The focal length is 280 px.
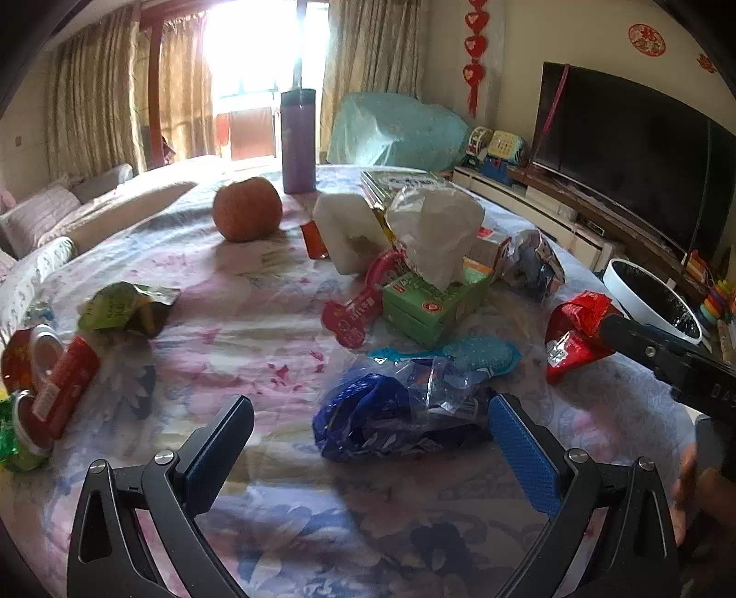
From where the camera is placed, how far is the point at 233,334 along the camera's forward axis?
195 mm

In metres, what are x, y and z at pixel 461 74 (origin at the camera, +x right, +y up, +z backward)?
(0.670, 1.729, -1.456)

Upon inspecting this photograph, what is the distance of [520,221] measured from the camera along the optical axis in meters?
0.382

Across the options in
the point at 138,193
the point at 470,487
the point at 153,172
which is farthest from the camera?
the point at 153,172

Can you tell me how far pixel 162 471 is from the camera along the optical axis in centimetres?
5.1

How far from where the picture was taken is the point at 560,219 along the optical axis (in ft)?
3.413

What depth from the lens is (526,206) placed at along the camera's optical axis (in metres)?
1.182

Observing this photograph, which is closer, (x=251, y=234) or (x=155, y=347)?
(x=155, y=347)

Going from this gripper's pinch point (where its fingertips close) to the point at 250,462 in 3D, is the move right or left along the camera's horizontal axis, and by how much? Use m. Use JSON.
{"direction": "left", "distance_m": 0.061}

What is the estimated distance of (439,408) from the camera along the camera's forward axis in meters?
0.120

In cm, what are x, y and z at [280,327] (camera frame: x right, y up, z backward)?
(-6.6, -1.0, -20.7)

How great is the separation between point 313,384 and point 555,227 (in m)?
1.330

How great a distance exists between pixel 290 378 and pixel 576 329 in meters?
0.201

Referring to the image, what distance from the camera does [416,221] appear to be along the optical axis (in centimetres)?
15.9

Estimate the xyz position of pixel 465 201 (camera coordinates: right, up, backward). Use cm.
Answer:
(6.5, 7.5, -17.6)

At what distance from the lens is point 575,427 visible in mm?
132

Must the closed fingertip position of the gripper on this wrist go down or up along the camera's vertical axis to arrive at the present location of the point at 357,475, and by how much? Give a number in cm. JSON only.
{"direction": "down", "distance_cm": 4.4}

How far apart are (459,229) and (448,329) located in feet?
0.223

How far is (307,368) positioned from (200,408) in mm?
74

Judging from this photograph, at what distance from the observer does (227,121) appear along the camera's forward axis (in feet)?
7.439

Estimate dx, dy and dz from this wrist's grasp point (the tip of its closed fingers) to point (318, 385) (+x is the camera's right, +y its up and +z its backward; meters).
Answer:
(-0.030, -0.009, -0.038)

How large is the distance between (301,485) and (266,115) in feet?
11.099

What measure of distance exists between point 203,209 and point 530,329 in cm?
47.3

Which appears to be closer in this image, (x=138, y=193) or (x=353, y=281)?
(x=353, y=281)

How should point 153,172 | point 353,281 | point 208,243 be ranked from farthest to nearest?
point 153,172 > point 208,243 > point 353,281

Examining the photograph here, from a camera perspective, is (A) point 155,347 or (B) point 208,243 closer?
(A) point 155,347

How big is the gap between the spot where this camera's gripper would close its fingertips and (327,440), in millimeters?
31
